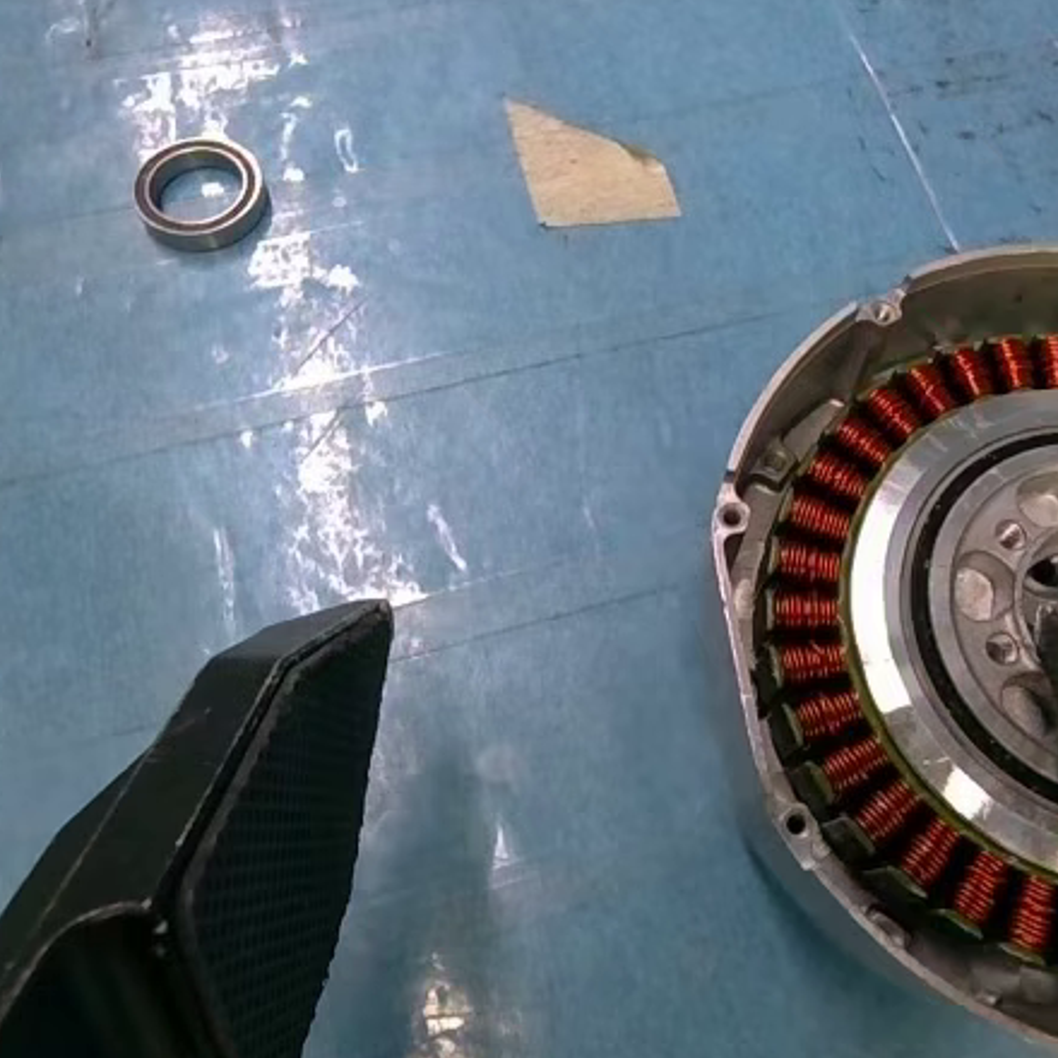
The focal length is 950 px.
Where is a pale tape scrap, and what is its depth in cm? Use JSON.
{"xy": [590, 164], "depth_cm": 16.7}
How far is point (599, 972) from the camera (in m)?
0.120
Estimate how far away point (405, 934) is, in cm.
12.1
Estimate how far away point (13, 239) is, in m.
0.154
